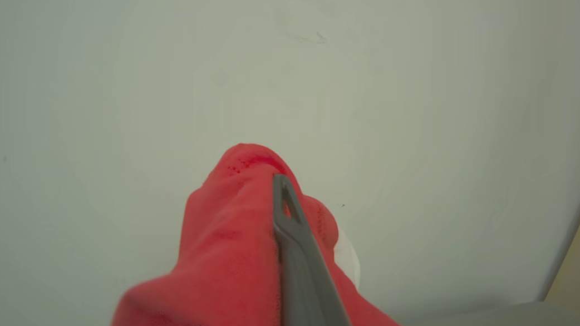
How far does the spot at (x=83, y=18) lie from the point of view of this shot (millimeters)? Roughly is fine. Tell me briefly.
The scene depth at the spot at (x=83, y=18) is 341 mm.
Judge whether the spot at (x=167, y=234) lies more than 190 mm away from the camera.
yes
Roughly how far is the spot at (x=83, y=18) from the spot at (x=111, y=200) in the actual scene (millimeters)? Roughly is fine. Answer in a sentence.
As the crow flies, the spot at (x=83, y=18) to the spot at (x=111, y=200) is 253 mm.
Along the viewing direction, how far away is the spot at (x=460, y=47) (millimeters)? Roughly is fine. Answer in a sentence.
The spot at (x=460, y=47) appears at a camera distance of 495 mm.
At what distance from the camera does the spot at (x=94, y=201) appear (millimeters)? Roughly is fine. Answer in a sentence.
The range from the camera to the spot at (x=94, y=201) is 397 mm.
